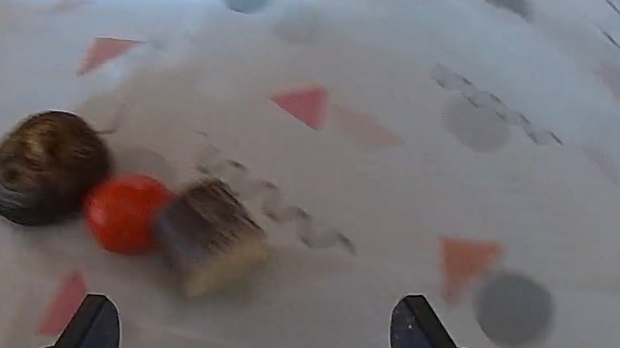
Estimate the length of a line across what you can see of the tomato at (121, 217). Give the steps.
Physical size ≈ 2.8 cm
Opposite edges: (108, 250), (140, 174)
Size in pixels = √((140 − 108)² + (250 − 174)²) = 82 px
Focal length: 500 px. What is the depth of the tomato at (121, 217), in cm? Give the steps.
Depth = focal length × physical size / size in pixels = 500 × 2.8 / 82 = 17.1 cm
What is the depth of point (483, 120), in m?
0.207
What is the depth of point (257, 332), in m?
0.153
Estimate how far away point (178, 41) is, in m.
0.241
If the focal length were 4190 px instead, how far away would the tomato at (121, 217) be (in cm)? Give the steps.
Depth = focal length × physical size / size in pixels = 4190 × 2.8 / 82 = 143.1 cm
